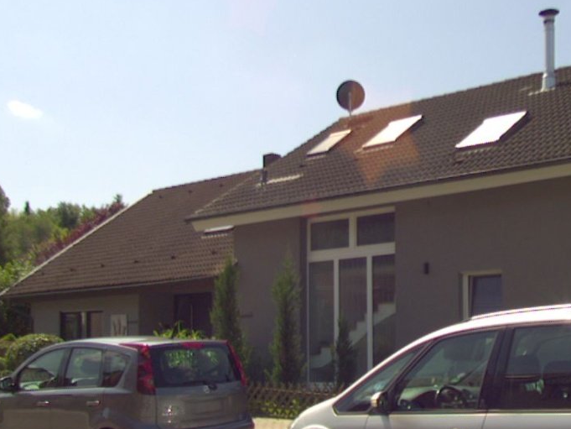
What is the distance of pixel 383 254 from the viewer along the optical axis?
18.8m

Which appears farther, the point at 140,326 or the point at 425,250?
the point at 140,326

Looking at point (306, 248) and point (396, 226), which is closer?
point (396, 226)

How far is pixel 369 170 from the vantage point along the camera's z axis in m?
19.6

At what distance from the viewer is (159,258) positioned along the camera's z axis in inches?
1011

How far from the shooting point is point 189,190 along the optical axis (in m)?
33.9

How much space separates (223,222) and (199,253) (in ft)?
12.5

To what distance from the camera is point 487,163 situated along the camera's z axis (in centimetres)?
1649

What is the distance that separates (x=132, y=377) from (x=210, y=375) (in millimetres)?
1178

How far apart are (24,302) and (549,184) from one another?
1884 centimetres

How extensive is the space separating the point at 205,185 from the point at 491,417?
28.7 m

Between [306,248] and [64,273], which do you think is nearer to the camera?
[306,248]

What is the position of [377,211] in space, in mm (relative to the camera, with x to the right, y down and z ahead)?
(2090, -60, 18821)

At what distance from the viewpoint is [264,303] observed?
68.7 feet

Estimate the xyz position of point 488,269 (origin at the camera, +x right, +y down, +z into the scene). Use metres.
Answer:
(4.07, 1.06, 16.49)

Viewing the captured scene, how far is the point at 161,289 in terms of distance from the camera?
2316 centimetres

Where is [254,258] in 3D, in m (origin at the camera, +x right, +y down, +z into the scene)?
(-0.78, 1.09, 21.38)

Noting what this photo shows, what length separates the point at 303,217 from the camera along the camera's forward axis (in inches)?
760

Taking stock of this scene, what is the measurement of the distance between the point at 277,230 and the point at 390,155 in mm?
3271

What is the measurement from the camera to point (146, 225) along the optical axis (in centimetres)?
3128

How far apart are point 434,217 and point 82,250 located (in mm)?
17607

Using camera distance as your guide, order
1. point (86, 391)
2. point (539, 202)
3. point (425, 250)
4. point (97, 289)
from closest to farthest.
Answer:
point (86, 391) → point (539, 202) → point (425, 250) → point (97, 289)

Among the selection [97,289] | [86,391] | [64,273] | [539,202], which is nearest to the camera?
[86,391]
